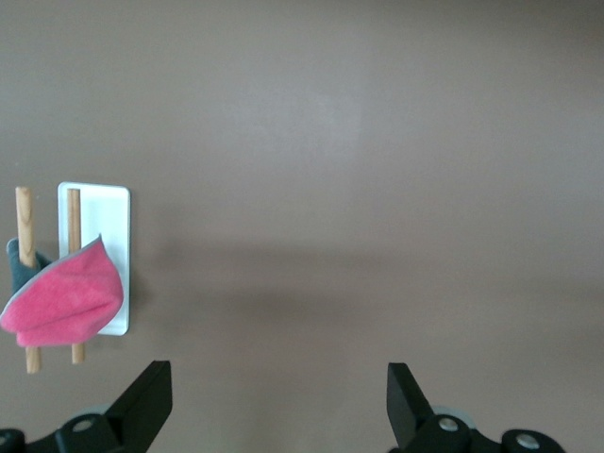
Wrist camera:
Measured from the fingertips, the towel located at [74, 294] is 40.3 centimetres away.
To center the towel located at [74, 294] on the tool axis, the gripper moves 28.0 centimetres to the left and 4.4 centimetres down.
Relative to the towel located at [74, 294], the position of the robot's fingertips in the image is lower.
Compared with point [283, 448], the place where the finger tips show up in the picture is higher.
